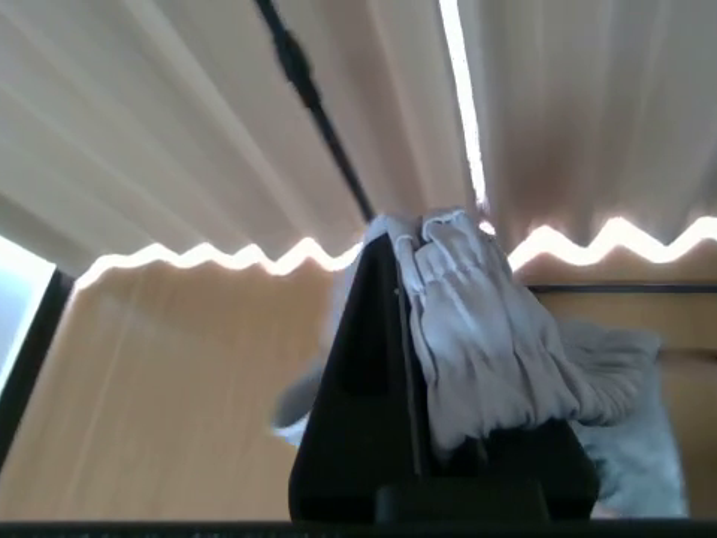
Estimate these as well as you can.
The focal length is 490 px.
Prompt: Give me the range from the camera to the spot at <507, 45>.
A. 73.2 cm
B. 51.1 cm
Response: A

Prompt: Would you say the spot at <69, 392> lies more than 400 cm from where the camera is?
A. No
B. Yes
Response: A

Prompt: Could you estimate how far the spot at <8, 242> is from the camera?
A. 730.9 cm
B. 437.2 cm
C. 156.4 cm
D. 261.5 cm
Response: C

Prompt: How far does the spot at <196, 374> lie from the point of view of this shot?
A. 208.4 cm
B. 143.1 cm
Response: B

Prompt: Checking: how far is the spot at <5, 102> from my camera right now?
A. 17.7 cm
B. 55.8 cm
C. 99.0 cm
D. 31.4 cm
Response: C

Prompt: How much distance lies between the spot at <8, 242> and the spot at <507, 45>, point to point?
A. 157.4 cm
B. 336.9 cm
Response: A

